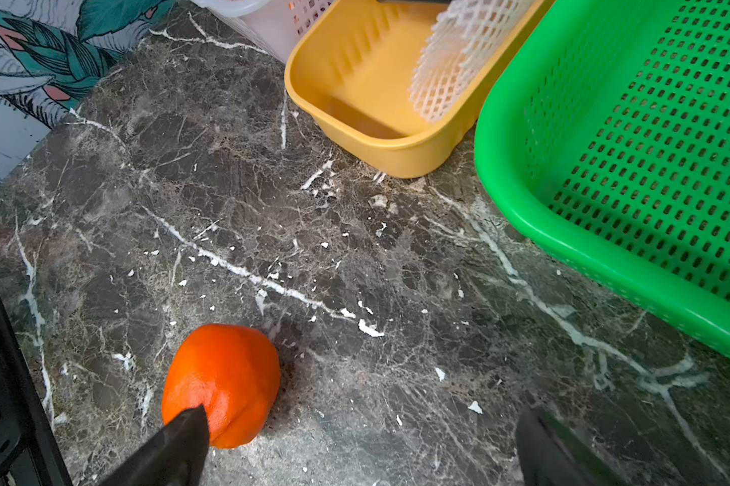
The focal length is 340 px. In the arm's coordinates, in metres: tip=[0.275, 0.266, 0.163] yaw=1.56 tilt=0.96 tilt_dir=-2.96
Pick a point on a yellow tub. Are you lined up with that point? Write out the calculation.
Yellow tub: pixel (403, 161)
Going straight down, the gripper lands at: (422, 420)
Gap right in the picture ≈ 0.005 m (measured in the arm's xy plane; from this camera angle, the point appears left of the landing spot)
Gap up in the picture ≈ 0.162 m
Picture right, in the arm's axes = (cos(yaw), sin(yaw)) = (cos(1.56), sin(1.56)) = (0.011, 1.000)
Picture up, in the arm's axes = (-sin(yaw), cos(yaw)) = (-1.000, 0.011)
Move = gap right × picture right + gap up × picture up = 0.005 × (0.011, 1.000) + 0.162 × (-1.000, 0.011) = (-0.162, 0.007) m
Goal = tip + move = (0.275, 0.266) + (-0.162, 0.007) = (0.113, 0.273) m
Distance to move = √((-0.162)² + 0.007²) = 0.162 m
Lined up (within 0.02 m)? 0.162 ≥ 0.02, so no
